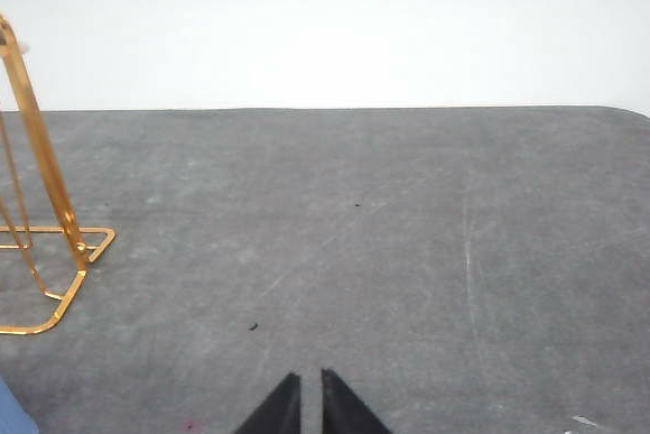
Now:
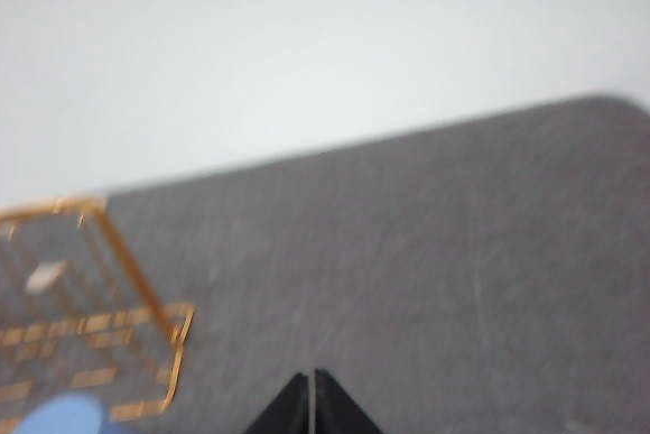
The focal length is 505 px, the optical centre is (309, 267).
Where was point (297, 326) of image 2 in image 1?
[241, 267]
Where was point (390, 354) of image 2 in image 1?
[352, 311]
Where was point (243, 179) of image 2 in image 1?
[212, 124]
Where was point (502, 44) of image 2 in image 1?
[520, 28]
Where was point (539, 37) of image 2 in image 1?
[560, 29]
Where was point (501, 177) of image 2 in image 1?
[503, 159]
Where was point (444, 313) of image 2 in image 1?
[425, 276]
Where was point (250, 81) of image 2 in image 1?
[239, 14]
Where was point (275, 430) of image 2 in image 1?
on the gripper
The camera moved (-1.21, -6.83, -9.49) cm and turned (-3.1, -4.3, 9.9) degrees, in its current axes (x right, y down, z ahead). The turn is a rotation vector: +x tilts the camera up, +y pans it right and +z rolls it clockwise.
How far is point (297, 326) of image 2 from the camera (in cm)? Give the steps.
In image 1: (241, 267)
Lens distortion: small
Corrected for the turn = (241, 267) rotated by (3.1, 4.3, -9.9) degrees = (278, 248)
Shift in y = 248 - 326 = -78 px
Pixels from centre = 248 - 267 = -19 px
Depth = (focal length × move down - pixels from centre × move ahead) / shift = (505 × (-6.83) - (-19) × (-9.49)) / (-78) = (-3449.15 - 180.31) / (-78) = -3629.46 / (-78) = 46.5 cm
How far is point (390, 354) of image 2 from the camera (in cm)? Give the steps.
In image 1: (352, 311)
Lens distortion: small
Corrected for the turn = (352, 311) rotated by (3.1, 4.3, -9.9) degrees = (395, 273)
Shift in y = 273 - 354 = -81 px
Pixels from centre = 273 - 267 = 6 px
Depth = (focal length × move down - pixels from centre × move ahead) / shift = (505 × (-6.83) - 6 × (-9.49)) / (-81) = (-3449.15 - (-56.94)) / (-81) = -3392.21 / (-81) = 41.9 cm
